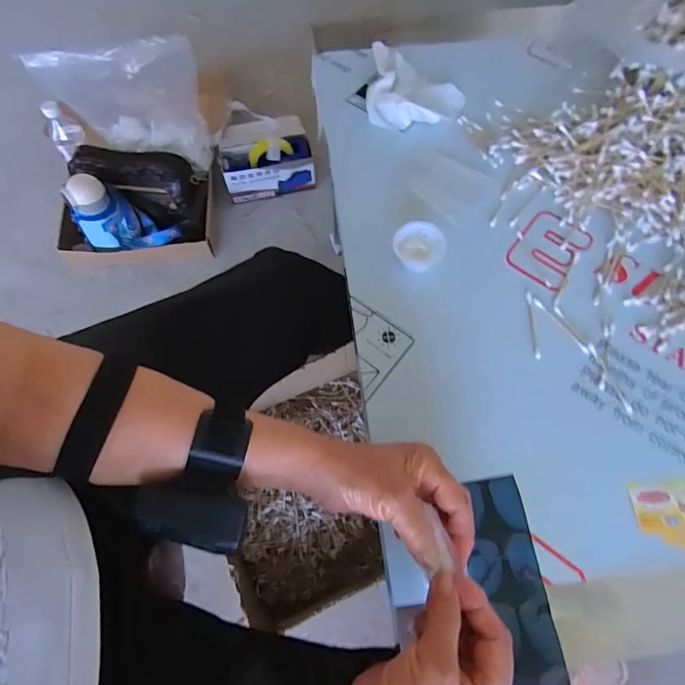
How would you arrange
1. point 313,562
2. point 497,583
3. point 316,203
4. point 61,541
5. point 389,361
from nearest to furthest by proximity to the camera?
point 61,541 < point 497,583 < point 389,361 < point 313,562 < point 316,203

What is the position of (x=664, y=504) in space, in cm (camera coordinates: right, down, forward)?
(28.2, 14.2, 38.9)

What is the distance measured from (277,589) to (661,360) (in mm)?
624

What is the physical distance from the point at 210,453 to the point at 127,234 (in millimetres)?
798

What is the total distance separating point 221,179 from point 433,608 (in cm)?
98.1

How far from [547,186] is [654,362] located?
226mm

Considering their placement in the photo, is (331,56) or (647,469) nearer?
(647,469)

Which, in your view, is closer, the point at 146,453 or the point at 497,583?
the point at 146,453

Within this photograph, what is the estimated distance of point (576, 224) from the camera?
0.500 meters

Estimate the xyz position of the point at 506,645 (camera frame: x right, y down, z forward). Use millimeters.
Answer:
(101, 187, 272)

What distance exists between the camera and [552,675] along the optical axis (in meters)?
0.337

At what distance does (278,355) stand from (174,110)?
60.6cm

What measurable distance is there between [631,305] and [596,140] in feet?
0.650

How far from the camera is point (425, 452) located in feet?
1.067

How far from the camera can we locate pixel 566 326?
455 mm

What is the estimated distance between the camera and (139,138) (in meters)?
0.964

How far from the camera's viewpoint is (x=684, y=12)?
49.2 cm

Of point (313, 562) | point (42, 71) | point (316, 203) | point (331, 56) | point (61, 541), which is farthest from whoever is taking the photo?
point (316, 203)

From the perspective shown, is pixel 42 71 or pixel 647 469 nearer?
pixel 647 469

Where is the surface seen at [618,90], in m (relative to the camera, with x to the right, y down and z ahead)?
(0.334, -0.304, 0.539)

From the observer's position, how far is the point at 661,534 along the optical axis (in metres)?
0.380

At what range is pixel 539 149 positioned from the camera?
52.7 centimetres

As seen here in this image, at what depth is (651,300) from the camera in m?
0.462
